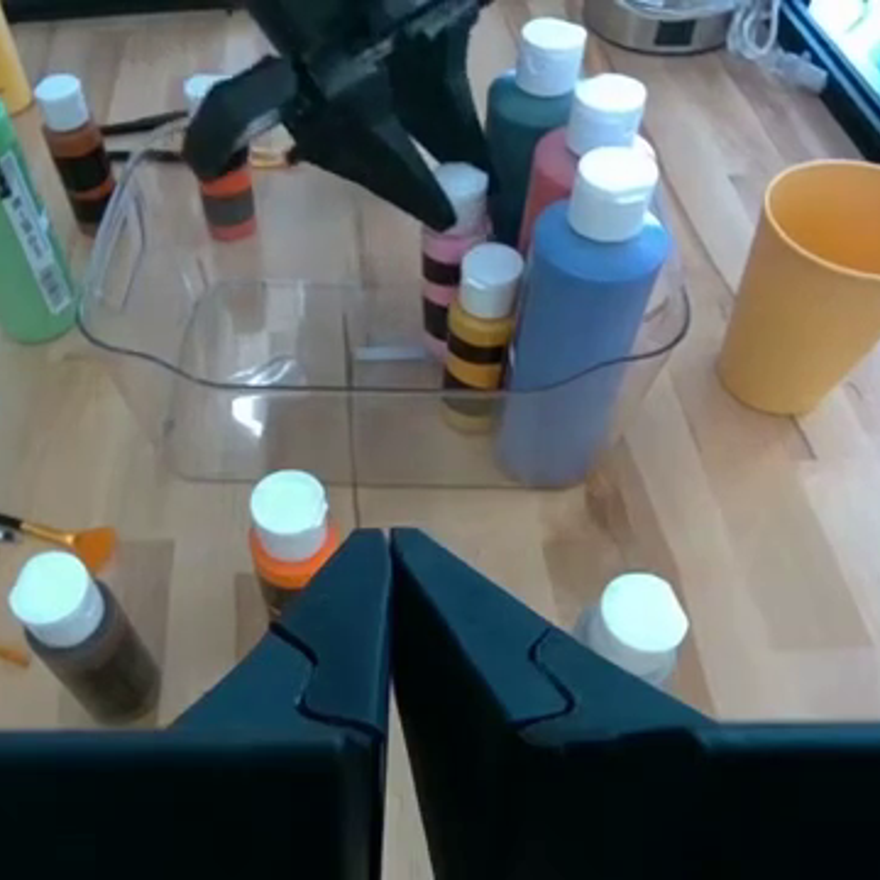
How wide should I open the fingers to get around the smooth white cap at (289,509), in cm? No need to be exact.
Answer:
3cm
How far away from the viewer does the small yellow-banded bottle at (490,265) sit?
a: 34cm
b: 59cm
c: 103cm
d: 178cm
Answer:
a
